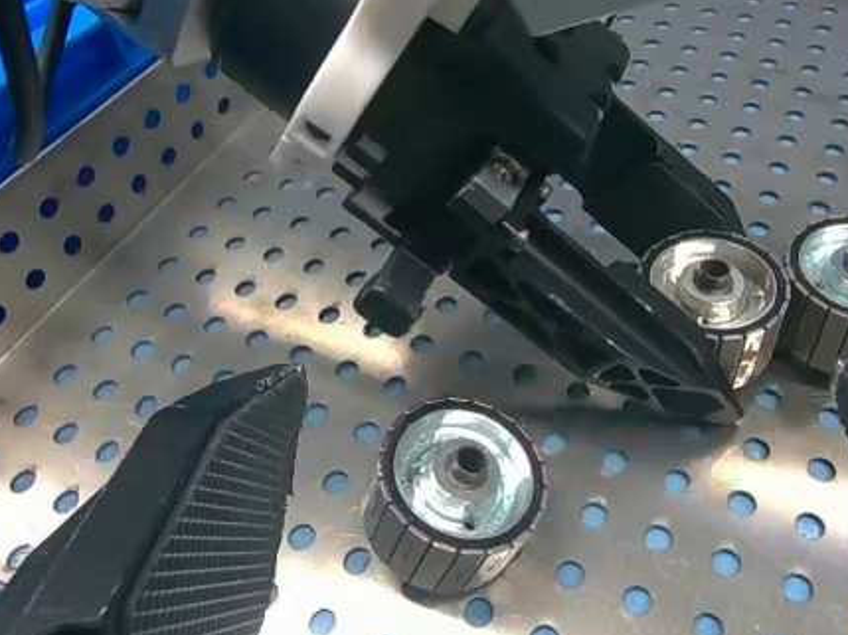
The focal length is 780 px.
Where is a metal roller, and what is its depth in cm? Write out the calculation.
Position in the image: (457, 497)
Edge pixels: (425, 590), (487, 407)
Apparent span = √((487 - 425)² + (590 - 407)²) = 193 px
True span ≈ 4.2 cm
Distance = focal length × true span / apparent span = 780 × 4.2 / 193 = 17.0 cm
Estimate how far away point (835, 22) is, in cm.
32.9
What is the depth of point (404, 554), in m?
0.164
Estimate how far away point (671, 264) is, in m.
0.203
